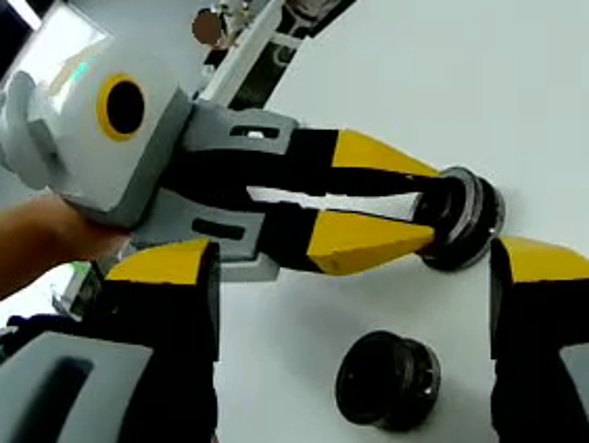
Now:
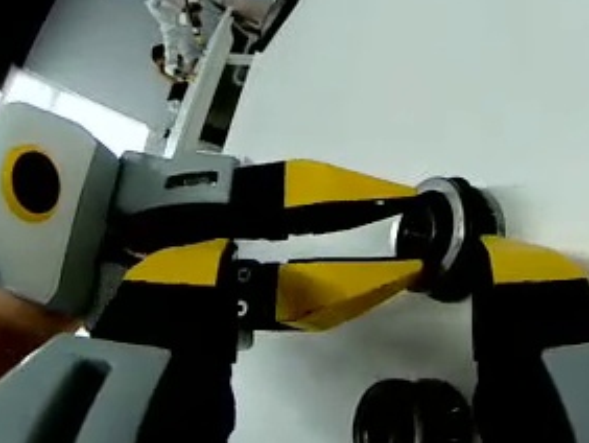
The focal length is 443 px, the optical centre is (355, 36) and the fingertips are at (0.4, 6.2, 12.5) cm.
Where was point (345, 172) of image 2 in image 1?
[386, 147]
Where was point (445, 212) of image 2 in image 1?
[461, 196]
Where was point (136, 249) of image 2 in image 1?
[192, 183]
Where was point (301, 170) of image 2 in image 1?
[351, 139]
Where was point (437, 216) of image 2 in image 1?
[453, 197]
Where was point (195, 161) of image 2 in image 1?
[259, 117]
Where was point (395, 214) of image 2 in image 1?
[417, 191]
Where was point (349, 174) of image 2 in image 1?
[389, 150]
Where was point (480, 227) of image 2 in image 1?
[487, 217]
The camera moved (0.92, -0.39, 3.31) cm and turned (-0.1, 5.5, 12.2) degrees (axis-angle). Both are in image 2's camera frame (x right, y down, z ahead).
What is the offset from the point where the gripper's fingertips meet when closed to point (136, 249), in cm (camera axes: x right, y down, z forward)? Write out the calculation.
Same point in image 1: (192, 183)
Lens distortion: too large to triangulate
Depth by eye ≈ 15.2 cm
Right of the camera ≈ -9.1 cm
Down from the camera ≈ 8.8 cm
From the fingertips = (right, down, depth) - fingertips = (-9.1, 8.8, 15.2) - (0.4, 6.2, 12.5) = (-9.5, 2.6, 2.7) cm
Would closing now pinch that exact spot? no
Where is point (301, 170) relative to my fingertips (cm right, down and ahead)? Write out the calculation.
Same point in image 1: (351, 139)
Lens distortion: small
Without the rotation = (351, 139) rotated by (0.1, -5.5, -12.2) degrees = (331, 142)
Parallax in x = 331 - 301 = 30 px
Pixels from centre = 331 - 355 = -24 px
Depth = (focal length * move right - pixels from centre * move ahead) / parallax = (443 * 0.92 - (-24) * 3.31) / 30 = (407.56 - (-79.44)) / 30 = 487 / 30 = 16.2 cm
Right of the camera ≈ -2.0 cm
Down from the camera ≈ 5.1 cm
From the fingertips = (right, down, depth) - fingertips = (-2.0, 5.1, 16.2) - (0.4, 6.2, 12.5) = (-2.4, -1.1, 3.7) cm
Would closing now pinch that exact spot? no
